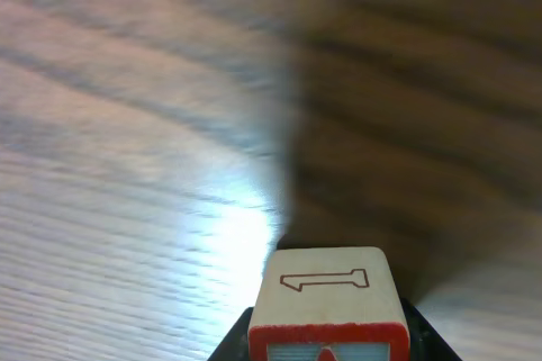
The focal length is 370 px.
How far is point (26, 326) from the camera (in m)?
0.118
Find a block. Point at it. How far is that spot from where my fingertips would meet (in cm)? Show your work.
Where the fingertips would meet: at (316, 334), depth ≈ 9.5 cm
Block: at (328, 339), depth ≈ 6.8 cm
Forward = object depth - fingertip depth = 6.8 - 9.5 = -2.7 cm
Right of the fingertips ≈ 0.2 cm
Down from the fingertips ≈ -0.9 cm
Straight-line distance = sqrt(forward^2 + right^2 + down^2) = sqrt((-2.7)^2 + 0.2^2 + (-0.9)^2) = 2.9 cm
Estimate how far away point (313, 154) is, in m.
0.085
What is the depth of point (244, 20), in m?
0.076
